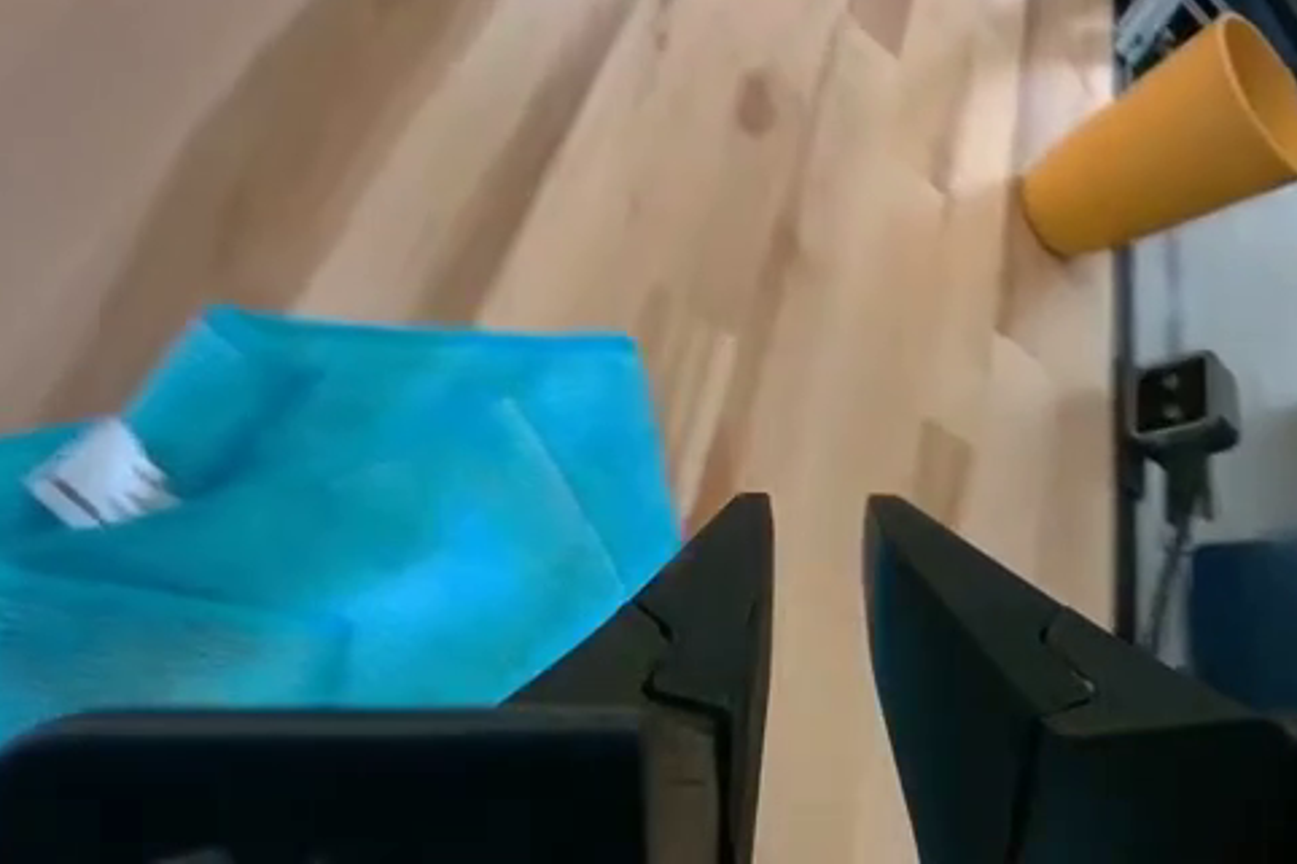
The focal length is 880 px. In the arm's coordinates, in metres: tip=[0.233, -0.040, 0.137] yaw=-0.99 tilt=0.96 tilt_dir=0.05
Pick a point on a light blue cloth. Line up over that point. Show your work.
Light blue cloth: pixel (418, 526)
Where the gripper would land: (451, 663)
Error right in the picture ≈ -0.013 m
Error up in the picture ≈ 0.033 m
Picture right, in the arm's axes = (cos(yaw), sin(yaw)) = (cos(-0.99), sin(-0.99)) = (0.549, -0.836)
Picture up, in the arm's axes = (-sin(yaw), cos(yaw)) = (0.836, 0.549)
Move = error right × picture right + error up × picture up = -0.013 × (0.549, -0.836) + 0.033 × (0.836, 0.549) = (0.020, 0.029) m
Target = tip + move = (0.233, -0.040) + (0.020, 0.029) = (0.253, -0.011) m
Length of the move = √(0.020² + 0.029²) = 0.035 m
Lined up to begin with (within 0.02 m)? 0.035 ≥ 0.02, so no
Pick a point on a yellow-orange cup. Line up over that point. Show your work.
Yellow-orange cup: pixel (1204, 138)
Where the gripper would land: (451, 663)
Error right in the picture ≈ 0.281 m
Error up in the picture ≈ 0.242 m
Picture right, in the arm's axes = (cos(yaw), sin(yaw)) = (cos(-0.99), sin(-0.99)) = (0.549, -0.836)
Picture up, in the arm's axes = (-sin(yaw), cos(yaw)) = (0.836, 0.549)
Move = error right × picture right + error up × picture up = 0.281 × (0.549, -0.836) + 0.242 × (0.836, 0.549) = (0.357, -0.102) m
Target = tip + move = (0.233, -0.040) + (0.357, -0.102) = (0.590, -0.142) m
Length of the move = √(0.357² + (-0.102)²) = 0.371 m
Lined up to begin with (within 0.02 m)? 0.371 ≥ 0.02, so no
